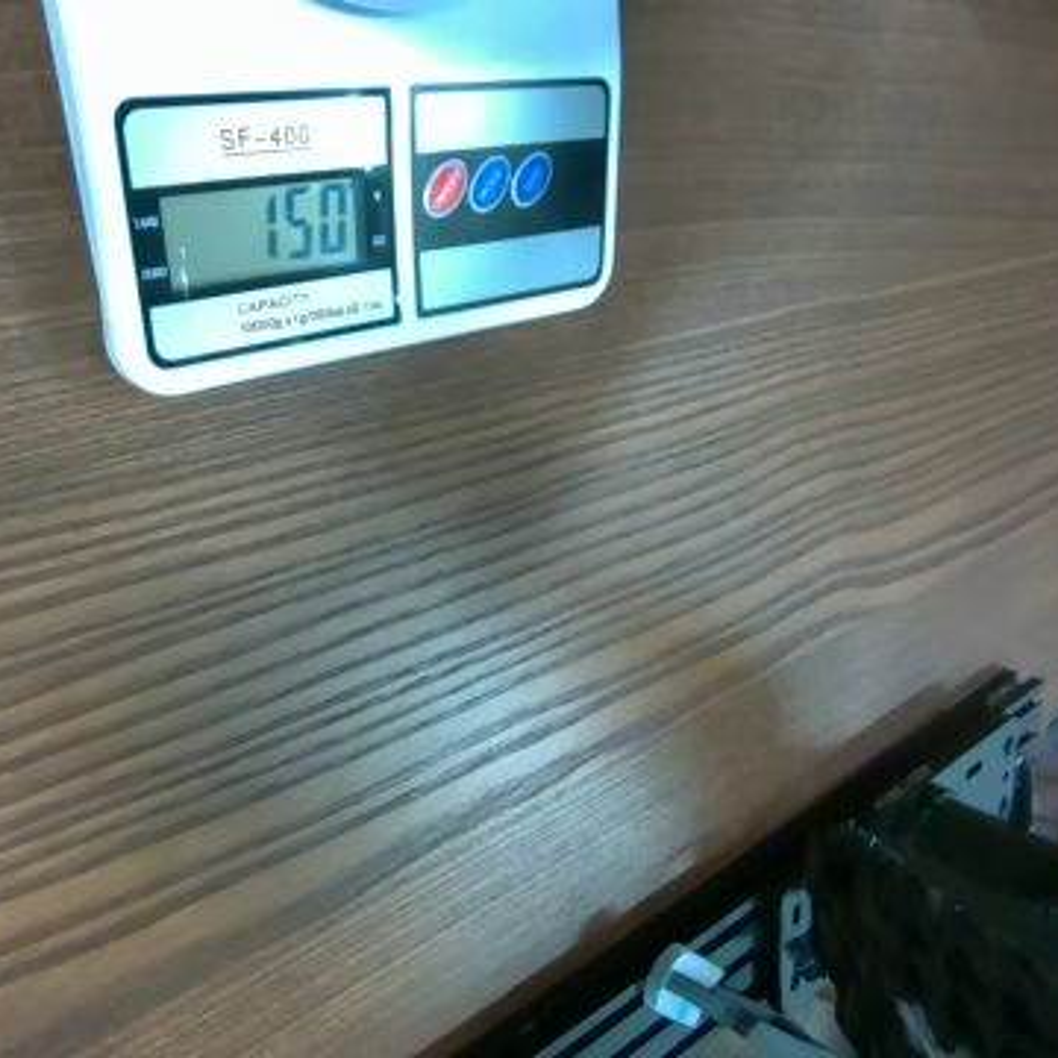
To pick up the display seen at column 251, row 233, how wide is it across? 1.9 centimetres
